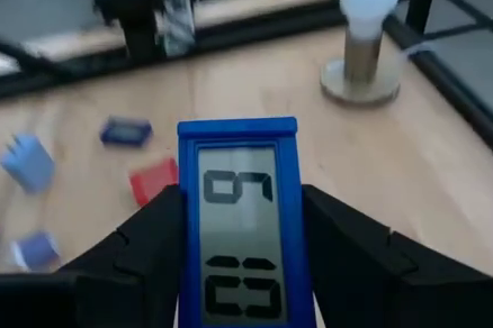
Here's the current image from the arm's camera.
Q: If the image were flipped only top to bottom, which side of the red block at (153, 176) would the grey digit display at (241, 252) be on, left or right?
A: right
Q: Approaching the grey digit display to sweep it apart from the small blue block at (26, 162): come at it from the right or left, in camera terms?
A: left
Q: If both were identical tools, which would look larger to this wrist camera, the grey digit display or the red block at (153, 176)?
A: the grey digit display
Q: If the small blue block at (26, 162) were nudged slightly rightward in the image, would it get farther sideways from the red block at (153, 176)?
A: no
